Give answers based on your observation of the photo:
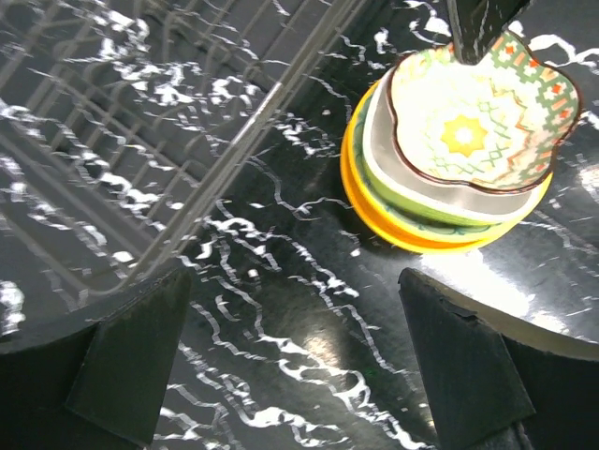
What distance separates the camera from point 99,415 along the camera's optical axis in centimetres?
8.2

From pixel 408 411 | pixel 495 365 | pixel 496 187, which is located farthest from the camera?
pixel 408 411

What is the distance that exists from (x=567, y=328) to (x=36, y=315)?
46.5 centimetres

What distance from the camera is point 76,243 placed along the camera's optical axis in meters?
0.35

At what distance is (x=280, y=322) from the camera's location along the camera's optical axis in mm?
312

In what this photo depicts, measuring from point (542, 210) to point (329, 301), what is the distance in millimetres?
187

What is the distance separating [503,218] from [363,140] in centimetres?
8.7

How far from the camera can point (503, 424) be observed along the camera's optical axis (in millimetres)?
77

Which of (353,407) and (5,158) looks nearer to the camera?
(353,407)

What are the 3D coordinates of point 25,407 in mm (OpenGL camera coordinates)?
(-46, -30, -61)

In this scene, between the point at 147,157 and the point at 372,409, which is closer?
the point at 372,409

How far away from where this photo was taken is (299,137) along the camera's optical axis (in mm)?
324

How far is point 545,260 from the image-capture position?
288 millimetres

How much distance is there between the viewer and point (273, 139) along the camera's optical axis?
1.074 ft

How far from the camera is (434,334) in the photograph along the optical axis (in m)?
0.12

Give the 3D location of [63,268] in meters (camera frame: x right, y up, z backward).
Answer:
(-0.227, -0.038, -0.345)

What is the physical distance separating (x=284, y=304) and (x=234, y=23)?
0.27 meters
